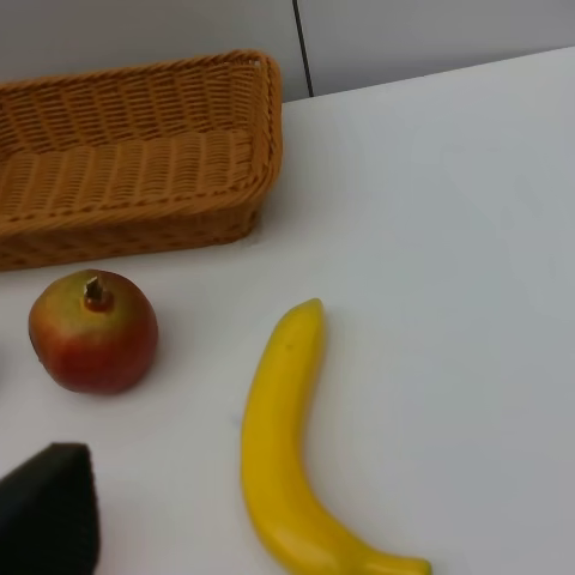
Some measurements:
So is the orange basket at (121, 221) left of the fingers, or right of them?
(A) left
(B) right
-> A
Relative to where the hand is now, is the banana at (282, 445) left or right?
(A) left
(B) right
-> A
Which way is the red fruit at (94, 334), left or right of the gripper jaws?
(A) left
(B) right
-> A
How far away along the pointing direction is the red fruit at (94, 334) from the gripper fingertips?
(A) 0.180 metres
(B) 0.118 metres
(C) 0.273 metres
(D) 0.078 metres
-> C
